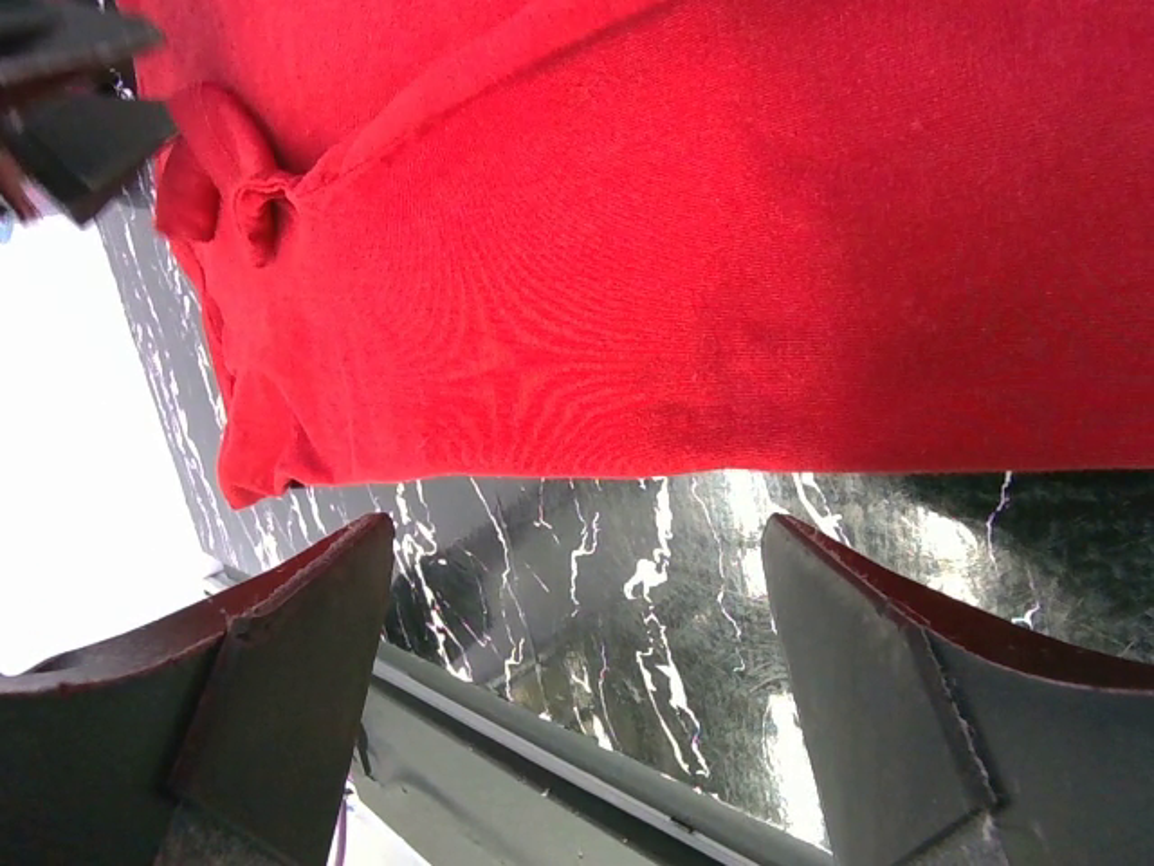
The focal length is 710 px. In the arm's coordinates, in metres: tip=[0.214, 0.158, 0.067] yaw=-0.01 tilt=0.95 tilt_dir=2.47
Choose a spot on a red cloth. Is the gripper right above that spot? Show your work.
Red cloth: pixel (606, 239)
Going straight down, the gripper lands at: (719, 472)
Offset right in the image ≈ -0.043 m
Offset up in the image ≈ 0.056 m
Image right, in the arm's axes = (cos(yaw), sin(yaw)) = (cos(-0.01), sin(-0.01)) = (1.000, -0.010)
Image up, in the arm's axes = (-sin(yaw), cos(yaw)) = (0.010, 1.000)
Move = offset right · image right + offset up · image up = -0.043 · (1.000, -0.010) + 0.056 · (0.010, 1.000) = (-0.042, 0.056) m
Target = tip + move = (0.214, 0.158) + (-0.042, 0.056) = (0.172, 0.214) m
Length of the move = √((-0.042)² + 0.056²) = 0.070 m
Lined up (within 0.02 m)? 0.070 ≥ 0.02, so no
